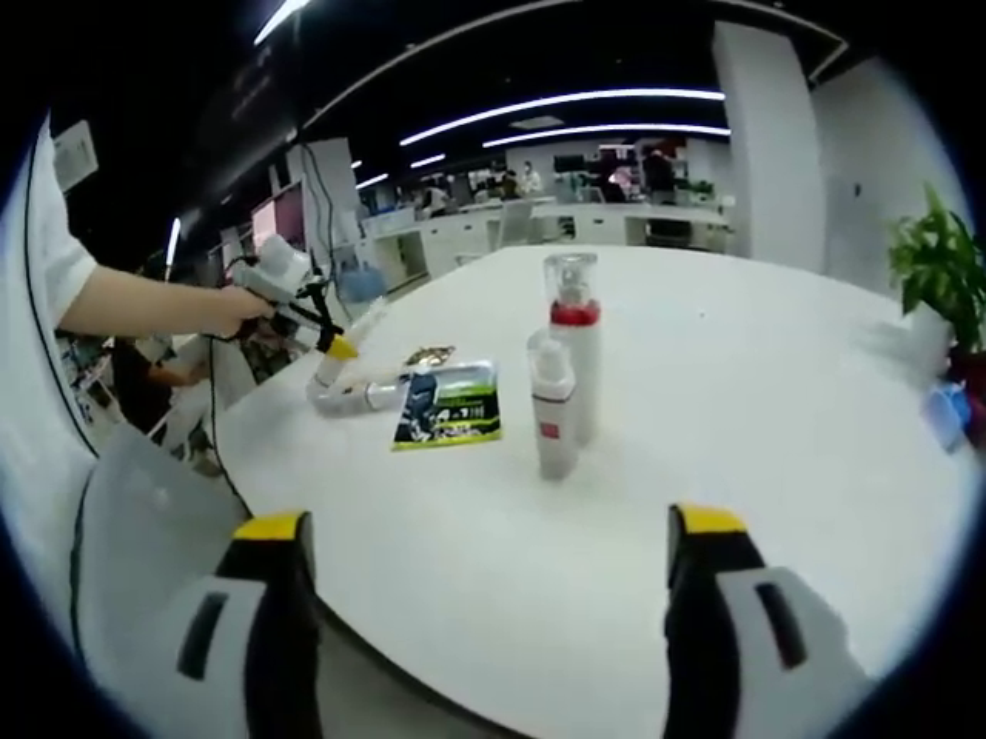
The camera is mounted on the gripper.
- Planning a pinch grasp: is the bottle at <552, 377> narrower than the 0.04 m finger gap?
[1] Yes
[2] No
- [1] Yes
